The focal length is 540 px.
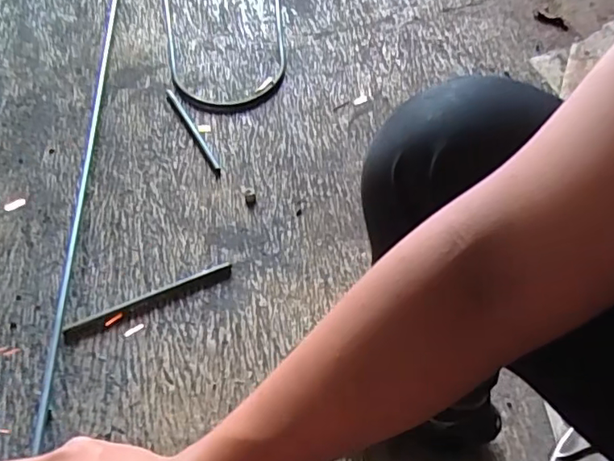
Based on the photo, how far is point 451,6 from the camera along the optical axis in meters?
1.211

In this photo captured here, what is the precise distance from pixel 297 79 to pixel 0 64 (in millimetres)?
644

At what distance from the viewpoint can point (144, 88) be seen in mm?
1077

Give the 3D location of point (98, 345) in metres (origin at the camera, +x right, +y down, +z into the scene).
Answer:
(-0.290, 0.160, 0.749)

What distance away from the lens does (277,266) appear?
822 mm

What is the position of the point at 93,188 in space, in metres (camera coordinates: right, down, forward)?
(-0.370, -0.073, 0.929)

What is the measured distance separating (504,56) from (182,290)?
2.623ft

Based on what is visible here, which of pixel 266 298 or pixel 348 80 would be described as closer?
pixel 266 298

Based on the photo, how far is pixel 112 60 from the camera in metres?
1.148

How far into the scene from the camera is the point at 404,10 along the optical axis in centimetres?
120.6

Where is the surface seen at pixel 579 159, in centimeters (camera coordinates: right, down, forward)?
(11.3, -2.9, 22.2)

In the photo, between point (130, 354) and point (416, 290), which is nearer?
point (416, 290)

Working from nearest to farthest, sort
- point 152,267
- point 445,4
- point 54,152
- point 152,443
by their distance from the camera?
point 152,443 < point 152,267 < point 54,152 < point 445,4

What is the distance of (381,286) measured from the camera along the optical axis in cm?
27.3

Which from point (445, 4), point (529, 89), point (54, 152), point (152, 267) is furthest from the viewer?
point (445, 4)

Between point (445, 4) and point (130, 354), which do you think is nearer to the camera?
point (130, 354)

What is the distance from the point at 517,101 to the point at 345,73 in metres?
0.820

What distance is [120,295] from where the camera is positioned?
79.9 centimetres

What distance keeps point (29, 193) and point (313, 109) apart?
0.524 m

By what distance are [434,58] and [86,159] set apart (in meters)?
0.708

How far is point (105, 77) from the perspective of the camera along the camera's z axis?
111.1 centimetres

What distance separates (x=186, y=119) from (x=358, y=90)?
0.340m

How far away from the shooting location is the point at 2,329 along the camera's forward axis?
2.522ft
